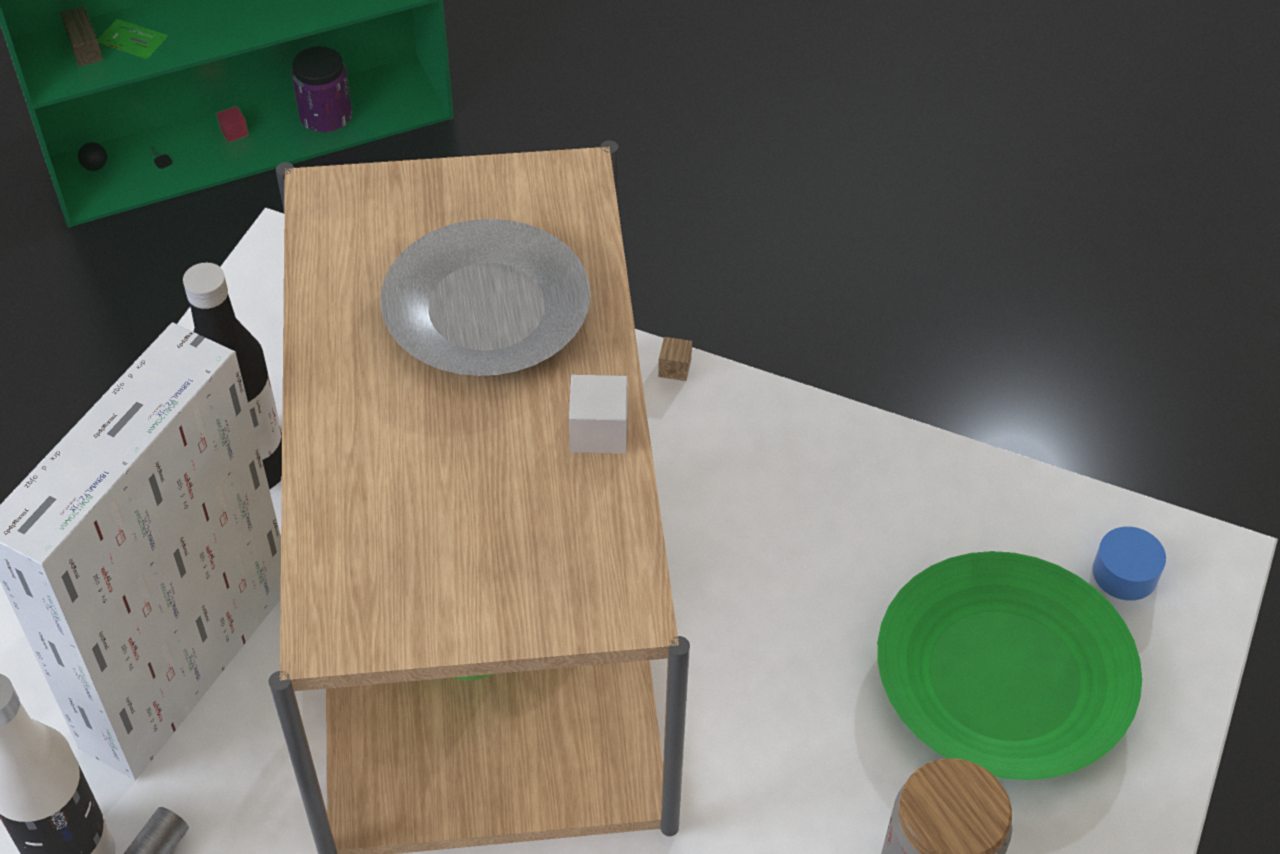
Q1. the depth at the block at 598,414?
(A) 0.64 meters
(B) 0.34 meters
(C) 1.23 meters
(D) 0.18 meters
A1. (C) 1.23 meters

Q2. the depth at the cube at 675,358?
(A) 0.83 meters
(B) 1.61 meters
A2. (B) 1.61 meters

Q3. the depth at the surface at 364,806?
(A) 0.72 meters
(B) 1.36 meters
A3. (B) 1.36 meters

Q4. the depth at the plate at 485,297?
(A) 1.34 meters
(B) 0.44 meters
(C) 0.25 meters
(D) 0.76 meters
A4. (A) 1.34 meters

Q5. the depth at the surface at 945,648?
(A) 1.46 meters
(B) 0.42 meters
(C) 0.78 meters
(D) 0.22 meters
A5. (A) 1.46 meters

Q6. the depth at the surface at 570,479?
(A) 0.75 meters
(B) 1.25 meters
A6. (B) 1.25 meters

